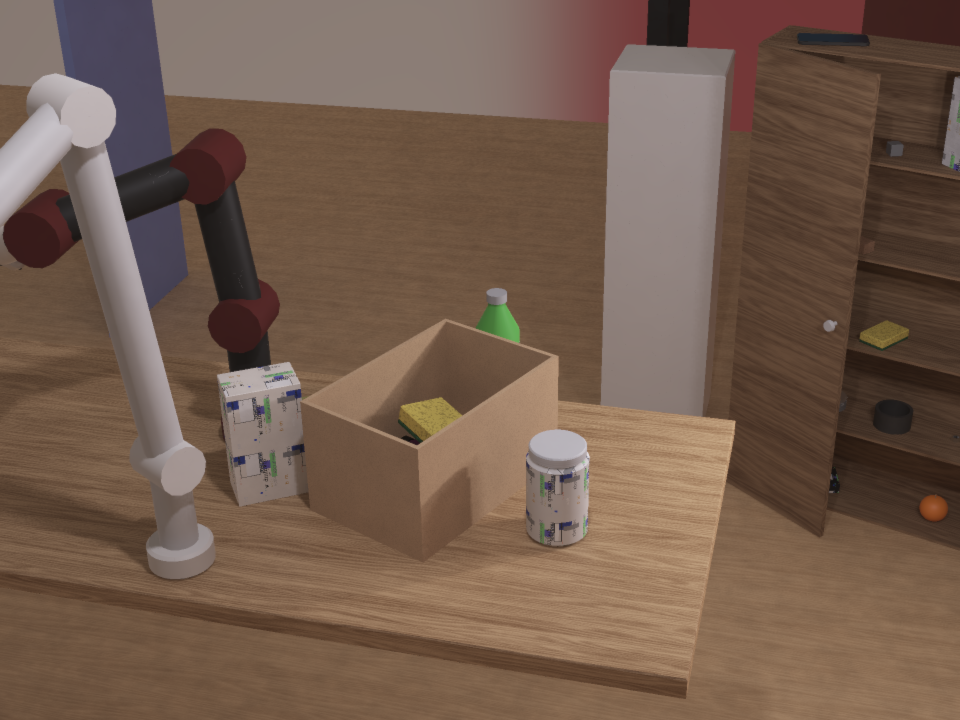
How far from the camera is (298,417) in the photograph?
1790 mm

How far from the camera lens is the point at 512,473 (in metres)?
1.82

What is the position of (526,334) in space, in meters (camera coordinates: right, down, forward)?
(0.152, -0.083, 4.353)

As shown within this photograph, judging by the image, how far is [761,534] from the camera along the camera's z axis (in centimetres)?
334.9

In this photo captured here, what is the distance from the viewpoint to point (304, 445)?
1.76 metres

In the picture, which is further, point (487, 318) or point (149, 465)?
point (487, 318)

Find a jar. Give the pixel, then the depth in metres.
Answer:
(557,488), 1.677 metres

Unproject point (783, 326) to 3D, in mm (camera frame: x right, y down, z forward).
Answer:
(733, -81, 3213)

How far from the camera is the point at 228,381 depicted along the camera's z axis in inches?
69.89

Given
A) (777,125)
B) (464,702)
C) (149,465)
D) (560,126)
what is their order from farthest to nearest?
(560,126)
(777,125)
(464,702)
(149,465)

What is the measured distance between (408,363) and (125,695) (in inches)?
54.66

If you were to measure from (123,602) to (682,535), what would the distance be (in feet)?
2.36

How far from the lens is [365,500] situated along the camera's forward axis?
1725 millimetres

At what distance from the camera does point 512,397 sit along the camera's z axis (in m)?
1.76

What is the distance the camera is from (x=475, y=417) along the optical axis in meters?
1.70

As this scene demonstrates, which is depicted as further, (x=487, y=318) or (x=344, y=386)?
(x=487, y=318)

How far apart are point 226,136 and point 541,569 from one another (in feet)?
2.35

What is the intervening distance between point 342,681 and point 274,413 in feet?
4.22
